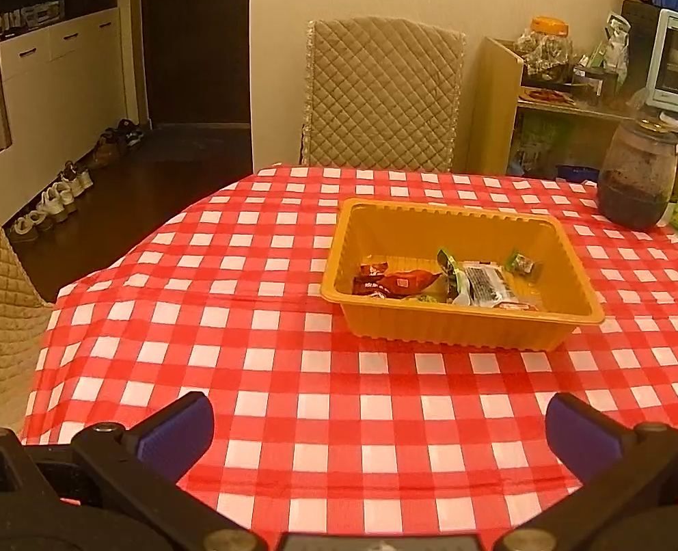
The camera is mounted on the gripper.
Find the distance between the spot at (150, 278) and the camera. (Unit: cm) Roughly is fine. 58 cm
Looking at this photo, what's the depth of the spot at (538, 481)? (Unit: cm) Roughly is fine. 37 cm
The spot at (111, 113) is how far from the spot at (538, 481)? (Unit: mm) 3242 mm
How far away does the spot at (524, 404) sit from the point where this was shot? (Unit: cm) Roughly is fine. 44 cm
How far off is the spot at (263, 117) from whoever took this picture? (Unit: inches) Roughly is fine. 65 in
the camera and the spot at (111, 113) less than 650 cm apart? yes
